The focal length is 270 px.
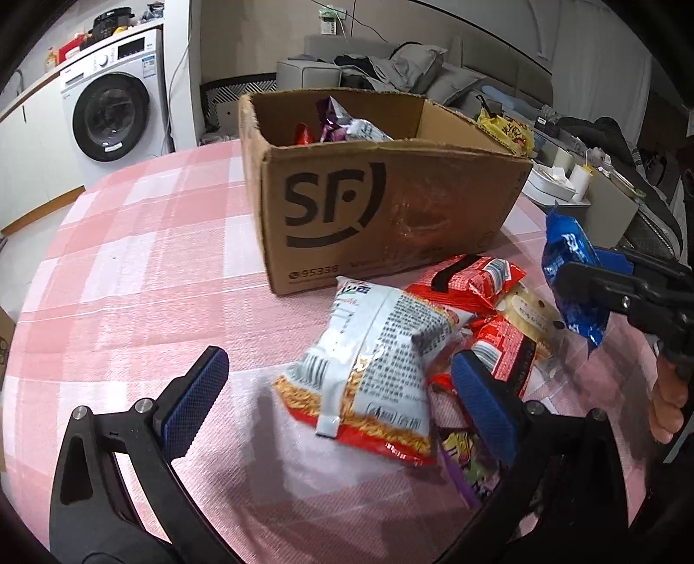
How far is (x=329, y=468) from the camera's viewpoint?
0.140 meters

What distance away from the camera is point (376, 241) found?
21.6cm

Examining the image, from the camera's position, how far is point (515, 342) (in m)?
0.169

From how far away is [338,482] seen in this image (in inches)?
5.24

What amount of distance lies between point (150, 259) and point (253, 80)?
94.26 inches

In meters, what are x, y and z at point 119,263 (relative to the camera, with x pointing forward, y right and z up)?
(0.240, -0.260, 0.011)

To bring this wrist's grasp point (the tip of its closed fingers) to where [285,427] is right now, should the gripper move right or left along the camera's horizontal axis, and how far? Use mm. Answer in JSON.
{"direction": "left", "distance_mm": 36}

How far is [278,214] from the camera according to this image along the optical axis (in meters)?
0.166

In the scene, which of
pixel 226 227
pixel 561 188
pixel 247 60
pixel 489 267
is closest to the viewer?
pixel 489 267

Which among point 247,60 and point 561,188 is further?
point 247,60

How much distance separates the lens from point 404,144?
0.157 meters

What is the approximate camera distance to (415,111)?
0.334m

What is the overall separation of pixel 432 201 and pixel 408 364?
132 mm

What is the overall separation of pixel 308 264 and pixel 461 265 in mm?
137

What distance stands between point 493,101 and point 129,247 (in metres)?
2.514

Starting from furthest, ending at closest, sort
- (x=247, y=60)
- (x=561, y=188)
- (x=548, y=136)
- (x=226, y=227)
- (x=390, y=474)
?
(x=247, y=60), (x=548, y=136), (x=561, y=188), (x=226, y=227), (x=390, y=474)

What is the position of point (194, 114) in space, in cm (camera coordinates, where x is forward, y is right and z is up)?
(143.9, -101.3, 110.8)

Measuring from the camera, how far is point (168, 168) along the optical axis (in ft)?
1.319

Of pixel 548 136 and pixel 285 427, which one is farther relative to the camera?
pixel 548 136

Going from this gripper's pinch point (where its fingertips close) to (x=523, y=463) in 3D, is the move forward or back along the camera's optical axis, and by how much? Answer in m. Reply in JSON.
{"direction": "back", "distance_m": 0.086}

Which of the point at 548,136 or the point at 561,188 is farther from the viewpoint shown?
the point at 548,136

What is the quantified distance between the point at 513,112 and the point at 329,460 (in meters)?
2.722

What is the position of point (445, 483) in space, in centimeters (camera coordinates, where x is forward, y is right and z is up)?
(13.0, 7.4, -14.7)

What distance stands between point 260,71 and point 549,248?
257.8 cm

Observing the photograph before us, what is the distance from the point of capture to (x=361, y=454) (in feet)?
0.484

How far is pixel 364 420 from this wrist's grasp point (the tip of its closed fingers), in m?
0.051

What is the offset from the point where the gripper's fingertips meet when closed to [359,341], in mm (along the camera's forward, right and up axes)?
(13, 12, -3)
